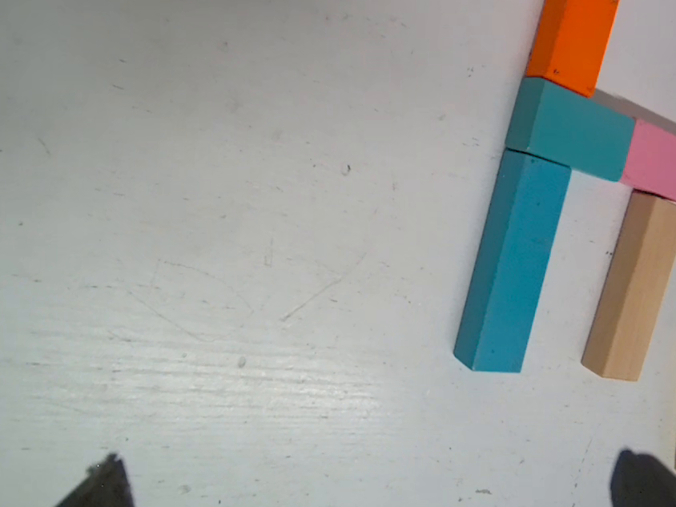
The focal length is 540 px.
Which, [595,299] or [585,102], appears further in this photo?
[595,299]

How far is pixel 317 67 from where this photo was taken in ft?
0.609

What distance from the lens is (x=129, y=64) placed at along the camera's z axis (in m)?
0.165

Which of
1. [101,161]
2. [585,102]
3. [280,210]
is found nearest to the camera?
[101,161]

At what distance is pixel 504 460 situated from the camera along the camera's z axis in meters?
0.273

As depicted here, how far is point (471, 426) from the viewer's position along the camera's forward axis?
0.849 feet

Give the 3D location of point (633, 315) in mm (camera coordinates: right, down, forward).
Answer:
(149, 29, 264)

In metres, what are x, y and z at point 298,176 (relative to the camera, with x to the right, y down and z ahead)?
(-0.014, -0.027, 0.194)

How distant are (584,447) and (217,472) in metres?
0.195

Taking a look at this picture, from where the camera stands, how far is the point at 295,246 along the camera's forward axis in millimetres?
201

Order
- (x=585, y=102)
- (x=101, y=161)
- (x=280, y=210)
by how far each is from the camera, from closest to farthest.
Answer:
(x=101, y=161), (x=280, y=210), (x=585, y=102)

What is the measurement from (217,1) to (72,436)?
0.140 m

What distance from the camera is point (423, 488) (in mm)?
257

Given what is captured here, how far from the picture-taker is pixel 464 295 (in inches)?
9.33

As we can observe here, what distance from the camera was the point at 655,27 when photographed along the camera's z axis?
0.240 metres

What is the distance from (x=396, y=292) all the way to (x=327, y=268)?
3.3cm

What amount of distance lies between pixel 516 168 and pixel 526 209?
1.7 cm

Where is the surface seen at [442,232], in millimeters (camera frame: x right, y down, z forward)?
(45, -9, 224)

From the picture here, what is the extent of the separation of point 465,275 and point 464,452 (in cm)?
8.2

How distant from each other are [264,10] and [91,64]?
0.181 ft

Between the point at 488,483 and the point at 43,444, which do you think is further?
the point at 488,483

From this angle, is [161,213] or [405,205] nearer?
[161,213]

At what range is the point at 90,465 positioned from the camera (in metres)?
0.197
